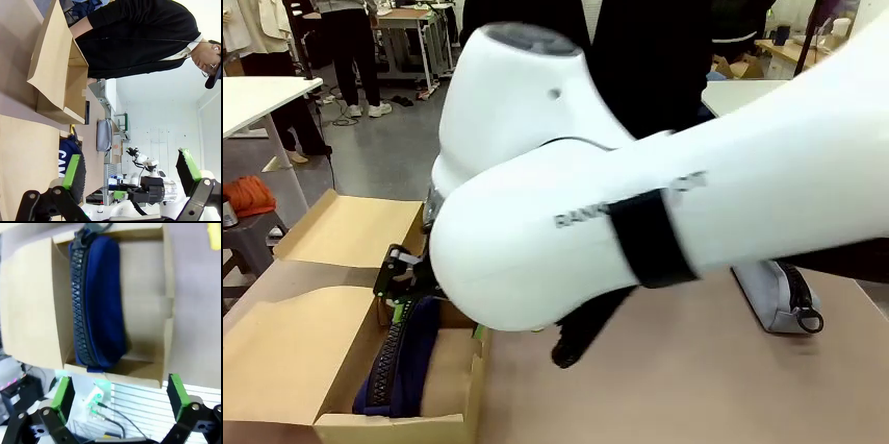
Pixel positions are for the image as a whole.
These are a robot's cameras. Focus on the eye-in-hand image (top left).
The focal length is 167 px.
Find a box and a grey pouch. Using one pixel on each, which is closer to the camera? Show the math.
Box: pixel (56, 69), depth ≈ 34.8 cm
Grey pouch: pixel (103, 134), depth ≈ 109.3 cm
Depths: 34.8 < 109.3
Closer to the camera: box
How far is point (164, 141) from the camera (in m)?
3.907
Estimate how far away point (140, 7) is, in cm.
56.3
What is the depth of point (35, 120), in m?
0.416
